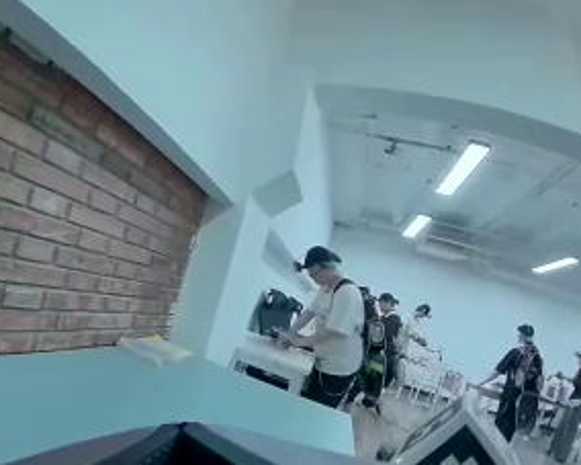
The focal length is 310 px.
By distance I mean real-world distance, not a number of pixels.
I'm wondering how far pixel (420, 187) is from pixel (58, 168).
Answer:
In the real scene, pixel (58, 168) and pixel (420, 187) are separated by 4.47 meters, point to point.
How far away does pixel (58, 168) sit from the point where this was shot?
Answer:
From where the picture was taken, pixel (58, 168) is about 0.58 meters away.
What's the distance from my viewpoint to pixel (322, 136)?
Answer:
Pixel (322, 136) has a depth from the camera of 3.29 meters.
